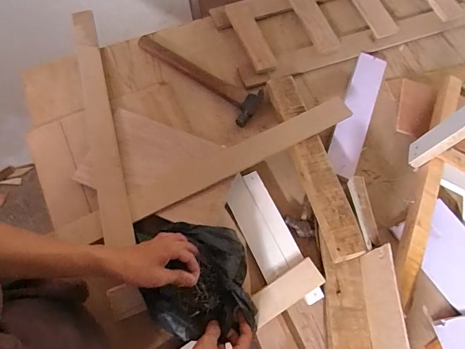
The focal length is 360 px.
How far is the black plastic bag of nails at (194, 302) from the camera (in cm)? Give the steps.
Edge pixels: (185, 221), (185, 343)
Real size ≈ 19.5 cm
Apparent size = 343 - 221 = 122 px
Depth = focal length · real size / apparent size = 360 · 19.5 / 122 = 57.5 cm
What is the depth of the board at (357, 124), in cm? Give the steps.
Edge pixels: (372, 55), (337, 175)
Real size ≈ 26.1 cm
Apparent size = √((372 - 337)² + (175 - 55)²) = 125 px
Depth = focal length · real size / apparent size = 360 · 26.1 / 125 = 75.2 cm
